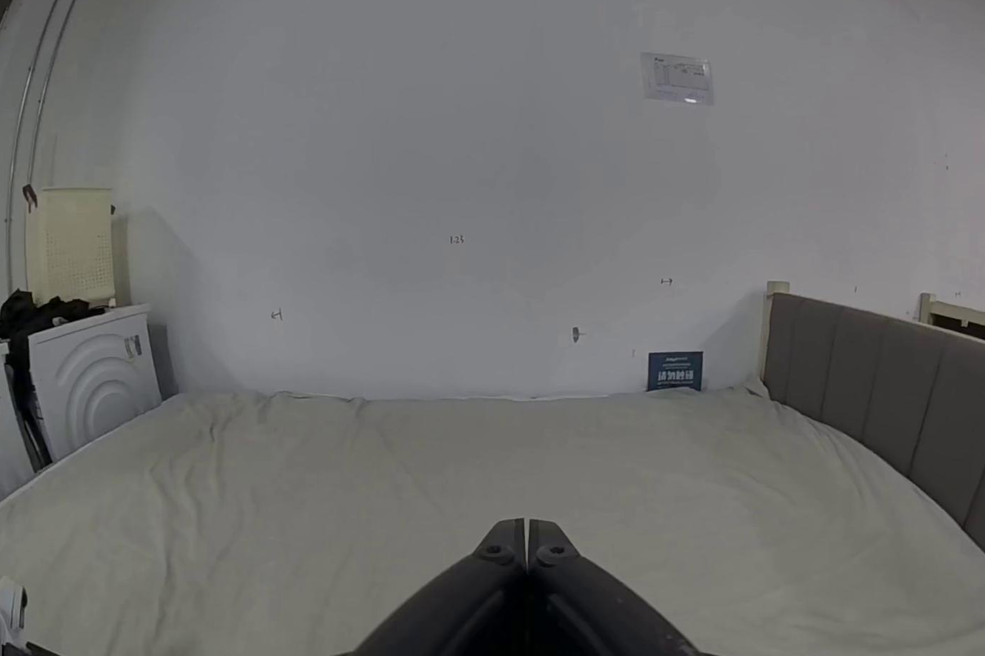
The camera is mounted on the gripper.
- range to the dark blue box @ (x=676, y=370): 1206 mm.
